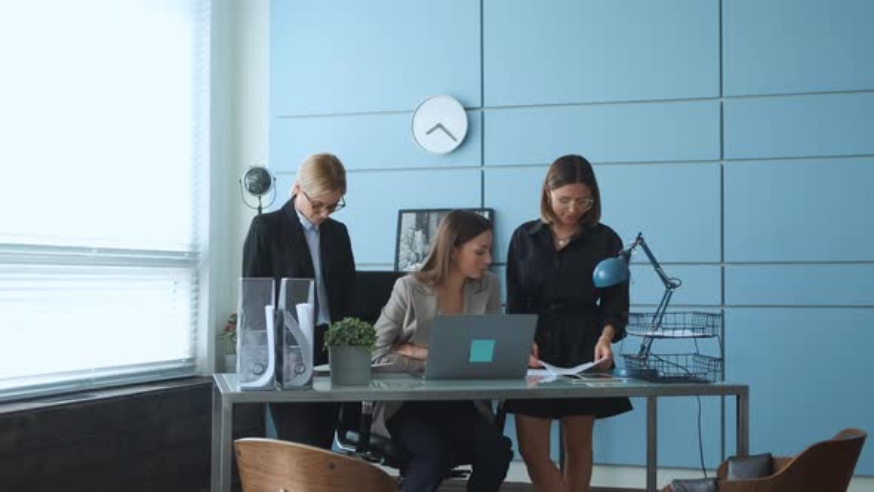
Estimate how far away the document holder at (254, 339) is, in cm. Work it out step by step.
Edges: (256, 277), (255, 389)
Actual span ≈ 29.6 cm
Span in pixels = √((256 - 255)² + (389 - 277)²) = 112 px
Focal length ≈ 980 px
Distance = focal length × actual span / span in pixels = 980 × 29.6 / 112 = 259.0 cm
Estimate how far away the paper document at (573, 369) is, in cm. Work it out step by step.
Edges: (540, 362), (606, 360)
Actual span ≈ 19.9 cm
Span in pixels = √((606 - 540)² + (362 - 360)²) = 66 px
Distance = focal length × actual span / span in pixels = 980 × 19.9 / 66 = 295.5 cm
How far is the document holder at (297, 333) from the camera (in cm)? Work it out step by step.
Edges: (296, 278), (294, 389)
Actual span ≈ 29.4 cm
Span in pixels = √((296 - 294)² + (389 - 278)²) = 111 px
Distance = focal length × actual span / span in pixels = 980 × 29.4 / 111 = 259.6 cm
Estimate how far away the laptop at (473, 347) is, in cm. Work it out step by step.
Edges: (427, 345), (533, 345)
Actual span ≈ 29.9 cm
Span in pixels = 533 - 427 = 106 px
Distance = focal length × actual span / span in pixels = 980 × 29.9 / 106 = 276.4 cm
